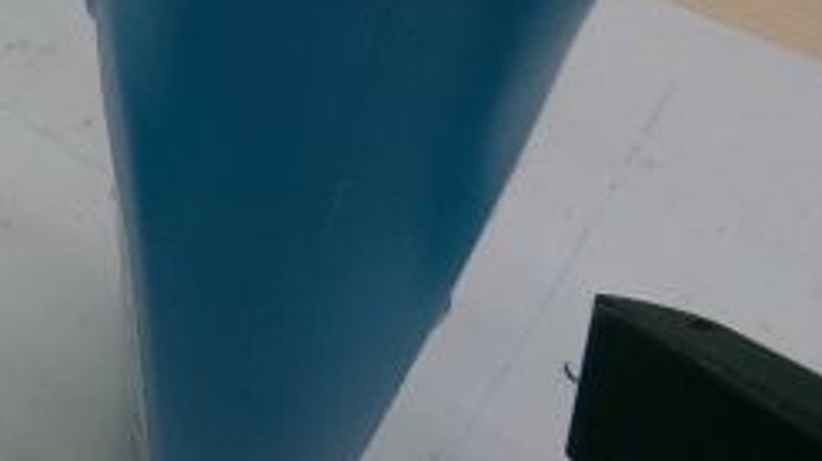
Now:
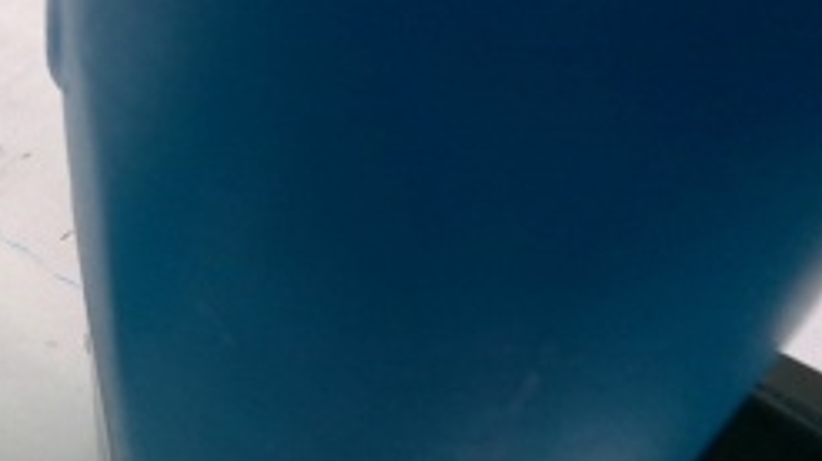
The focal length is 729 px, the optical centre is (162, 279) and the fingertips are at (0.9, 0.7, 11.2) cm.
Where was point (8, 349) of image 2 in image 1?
[41, 220]
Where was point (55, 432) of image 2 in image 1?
[83, 287]
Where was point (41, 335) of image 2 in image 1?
[69, 209]
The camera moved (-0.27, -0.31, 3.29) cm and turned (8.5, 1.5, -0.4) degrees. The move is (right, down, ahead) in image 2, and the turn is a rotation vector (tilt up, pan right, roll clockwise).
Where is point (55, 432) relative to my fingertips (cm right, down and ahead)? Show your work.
In image 1: (83, 287)
Lens distortion: small
Corrected for the turn = (83, 287) rotated by (-8.5, -1.5, 0.4) degrees = (62, 396)
Shift in y = 396 − 432 = -36 px
Pixels from centre = 396 − 279 = 117 px
Depth = (focal length × move down − pixels from centre × move ahead) / shift = (729 × (-0.31) − 117 × 3.29) / (-36) = (-225.99 − 384.93) / (-36) = -610.92 / (-36) = 17.0 cm
Right of the camera = (x − centre x) × depth / focal length = (55 − 162) × 17.0 / 729 = -2.5 cm
Down from the camera = (y − centre y) × depth / focal length = (432 − 279) × 17.0 / 729 = 3.6 cm
Offset = (right, down, depth) − fingertips = (-2.5, 3.6, 17.0) − (0.9, 0.7, 11.2) = (-3.4, 2.9, 5.8) cm
Between the fingers? no
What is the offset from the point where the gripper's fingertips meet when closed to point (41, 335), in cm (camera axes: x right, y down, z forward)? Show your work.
In image 1: (69, 209)
Lens distortion: small
Corrected for the turn = (69, 209) rotated by (-8.5, -1.5, 0.4) degrees = (50, 317)
Shift in y = 317 − 335 = -18 px
Pixels from centre = 317 − 279 = 38 px
Depth = (focal length × move down − pixels from centre × move ahead) / shift = (729 × (-0.31) − 38 × 3.29) / (-18) = (-225.99 − 125.02) / (-18) = -351.01 / (-18) = 19.5 cm
Right of the camera = (x − centre x) × depth / focal length = (41 − 162) × 19.5 / 729 = -3.2 cm
Down from the camera = (y − centre y) × depth / focal length = (335 − 279) × 19.5 / 729 = 1.5 cm
Offset = (right, down, depth) − fingertips = (-3.2, 1.5, 19.5) − (0.9, 0.7, 11.2) = (-4.1, 0.8, 8.3) cm
Between the fingers? no
